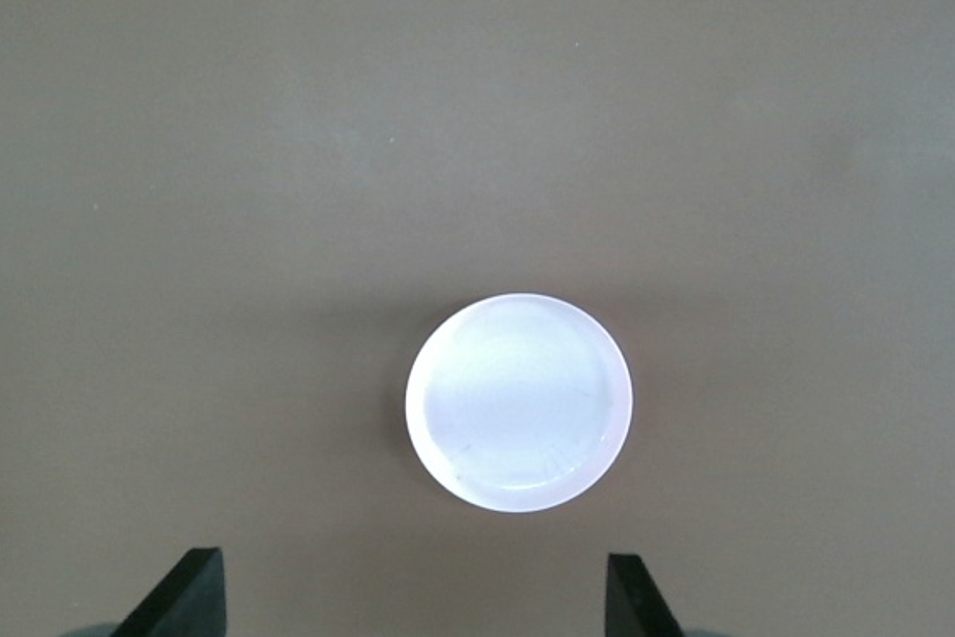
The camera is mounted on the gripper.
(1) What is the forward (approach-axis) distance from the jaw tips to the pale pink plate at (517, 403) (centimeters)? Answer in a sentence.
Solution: For the fingertips to be even with the pale pink plate at (517, 403), the arm must advance 38.0 cm.
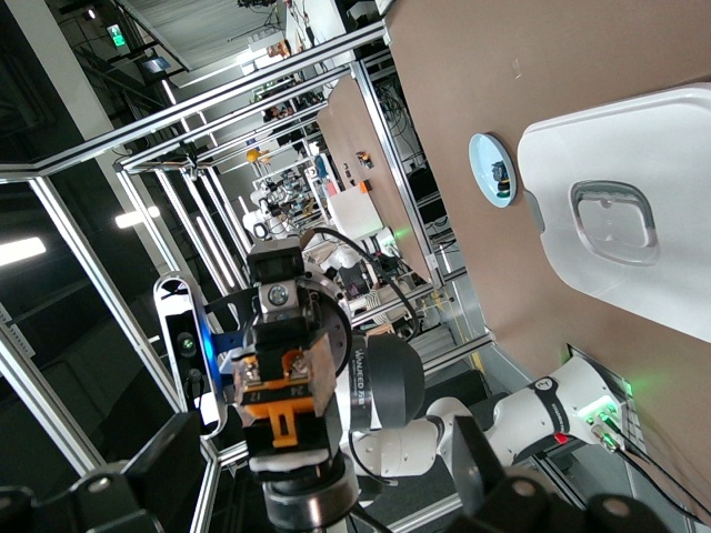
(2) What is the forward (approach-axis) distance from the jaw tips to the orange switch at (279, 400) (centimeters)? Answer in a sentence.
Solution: For the fingertips to be even with the orange switch at (279, 400), the arm must advance 1.4 cm.
